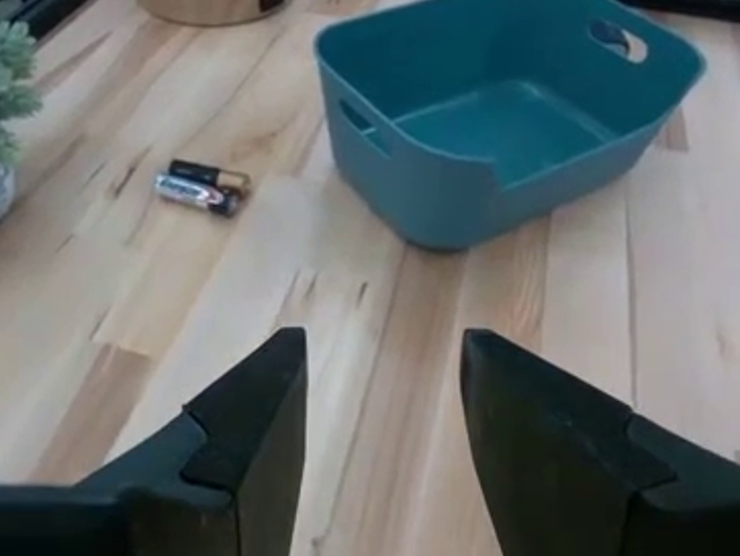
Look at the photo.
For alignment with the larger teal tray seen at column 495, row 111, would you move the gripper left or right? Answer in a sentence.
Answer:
The side of the gripper that the larger teal tray is on is the right.
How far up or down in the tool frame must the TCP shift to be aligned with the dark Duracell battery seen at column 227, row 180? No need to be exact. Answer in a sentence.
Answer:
The up/down offset of the dark Duracell battery seen at column 227, row 180 from the tool axis, in the gripper's own frame, is 4 cm down.
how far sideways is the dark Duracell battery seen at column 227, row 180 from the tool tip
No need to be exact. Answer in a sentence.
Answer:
Relative to the jaws, the side-to-side position of the dark Duracell battery seen at column 227, row 180 is 7 cm left.
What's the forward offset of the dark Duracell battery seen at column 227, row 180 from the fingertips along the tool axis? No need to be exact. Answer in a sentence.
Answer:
Depth-wise, along the approach, the dark Duracell battery seen at column 227, row 180 lies in front of the fingers by 28 cm.
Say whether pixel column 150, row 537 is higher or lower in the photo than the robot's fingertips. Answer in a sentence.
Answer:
Pixel column 150, row 537 is lower in the photo.
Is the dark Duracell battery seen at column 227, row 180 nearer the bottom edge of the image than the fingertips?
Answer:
No.
